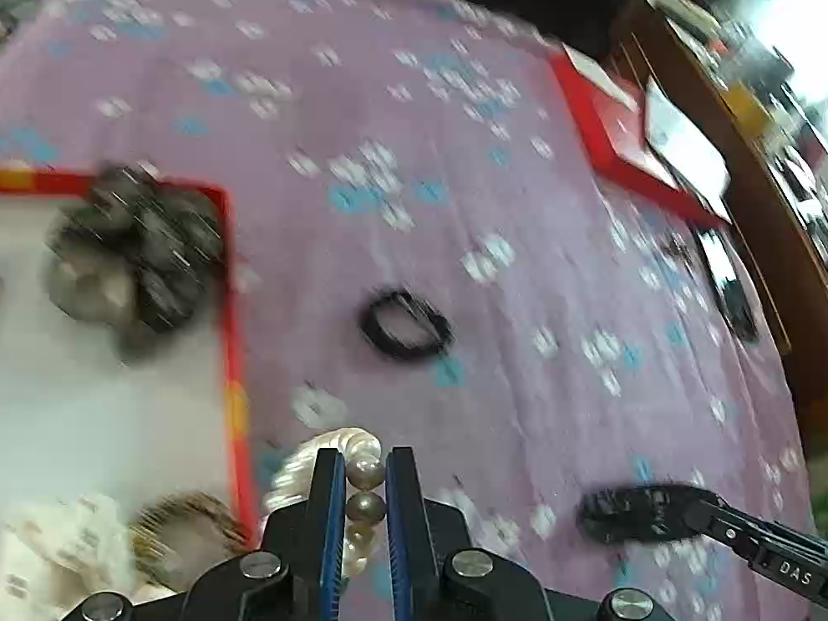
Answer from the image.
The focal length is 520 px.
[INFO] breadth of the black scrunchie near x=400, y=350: 5.6 cm
